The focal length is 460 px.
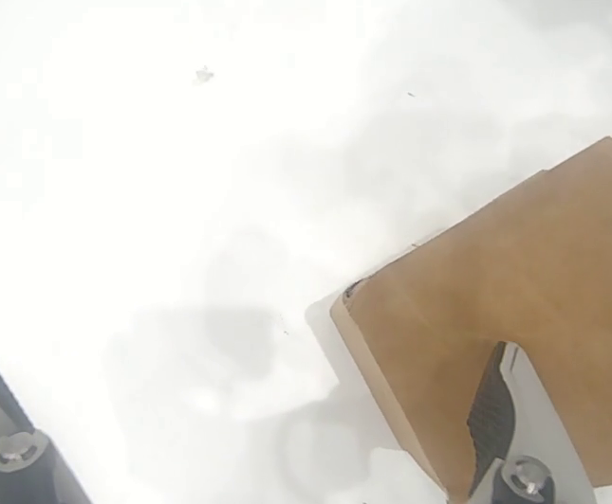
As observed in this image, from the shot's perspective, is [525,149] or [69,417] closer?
[69,417]

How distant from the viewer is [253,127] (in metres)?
0.247

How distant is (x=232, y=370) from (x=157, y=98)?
0.150 meters

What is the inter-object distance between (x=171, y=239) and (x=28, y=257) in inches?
3.08

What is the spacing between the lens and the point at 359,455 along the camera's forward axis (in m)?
0.214

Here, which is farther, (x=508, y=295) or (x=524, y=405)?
(x=508, y=295)

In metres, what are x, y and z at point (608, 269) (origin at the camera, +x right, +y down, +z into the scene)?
(0.073, 0.004, 0.112)

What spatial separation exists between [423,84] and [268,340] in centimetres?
15.4

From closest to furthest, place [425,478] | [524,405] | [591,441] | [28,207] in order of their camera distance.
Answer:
[524,405] < [591,441] < [425,478] < [28,207]

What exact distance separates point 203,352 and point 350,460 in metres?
0.092

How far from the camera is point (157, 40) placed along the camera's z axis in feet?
0.838

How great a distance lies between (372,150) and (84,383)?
0.191 metres

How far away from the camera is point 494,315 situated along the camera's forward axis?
121mm

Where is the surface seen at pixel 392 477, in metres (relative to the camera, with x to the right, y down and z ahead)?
(0.043, 0.110, 0.212)

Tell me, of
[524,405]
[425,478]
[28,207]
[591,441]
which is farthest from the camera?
[28,207]

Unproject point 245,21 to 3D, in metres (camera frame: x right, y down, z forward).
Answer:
(-0.033, -0.122, 0.258)

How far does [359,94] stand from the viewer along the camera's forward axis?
25.0 cm

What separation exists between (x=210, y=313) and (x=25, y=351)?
0.102 meters

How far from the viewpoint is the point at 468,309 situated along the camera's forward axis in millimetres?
122

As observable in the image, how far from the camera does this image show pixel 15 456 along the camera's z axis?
69 mm

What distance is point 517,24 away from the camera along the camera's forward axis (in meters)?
0.258

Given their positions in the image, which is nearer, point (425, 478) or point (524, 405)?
point (524, 405)

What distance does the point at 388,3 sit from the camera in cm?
26.0
